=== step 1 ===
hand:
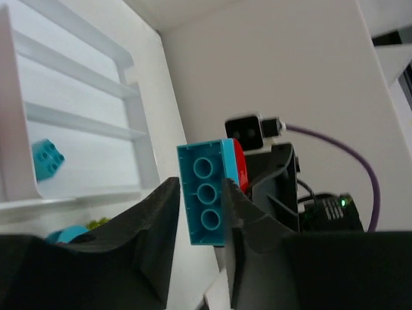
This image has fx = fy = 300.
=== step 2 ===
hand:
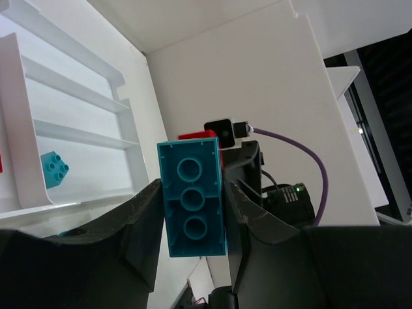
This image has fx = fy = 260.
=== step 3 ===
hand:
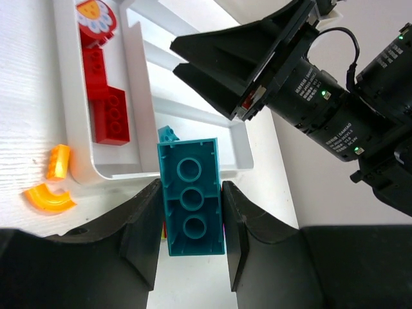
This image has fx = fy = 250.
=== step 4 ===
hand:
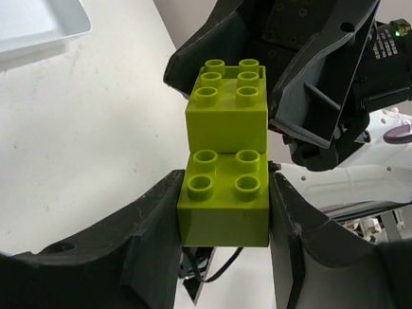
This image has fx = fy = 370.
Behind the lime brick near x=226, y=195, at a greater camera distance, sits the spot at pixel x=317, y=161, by 208 mm.
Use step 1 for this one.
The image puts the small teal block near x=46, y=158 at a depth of 311 mm.
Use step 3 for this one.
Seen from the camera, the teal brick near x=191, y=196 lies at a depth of 140 mm.
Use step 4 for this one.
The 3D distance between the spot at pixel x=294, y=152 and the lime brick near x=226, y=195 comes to 225 mm.
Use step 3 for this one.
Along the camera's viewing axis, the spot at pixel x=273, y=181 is 674 mm out.
